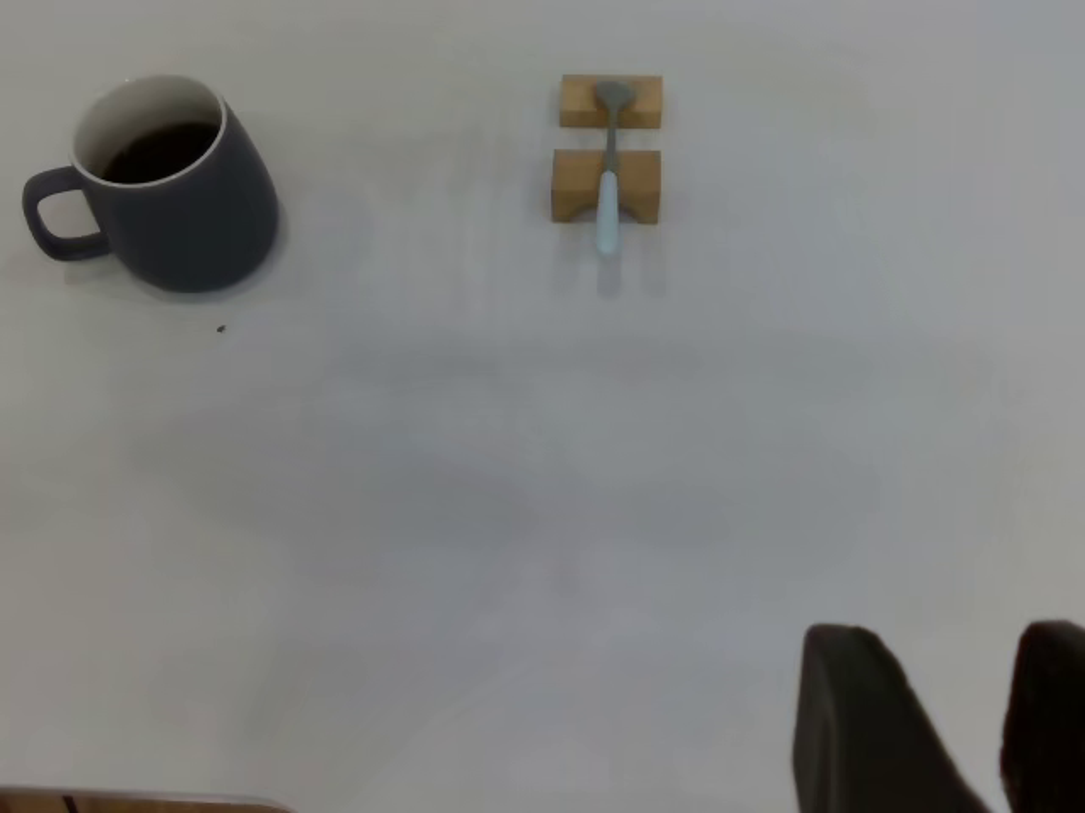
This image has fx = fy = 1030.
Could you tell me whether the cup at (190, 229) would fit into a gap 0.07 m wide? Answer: No
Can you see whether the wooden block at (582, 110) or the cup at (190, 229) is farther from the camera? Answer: The wooden block, I'd say.
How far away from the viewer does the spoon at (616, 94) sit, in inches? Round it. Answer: Around 24 in.
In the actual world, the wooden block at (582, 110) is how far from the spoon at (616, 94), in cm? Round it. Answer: About 2 cm, straight-line.
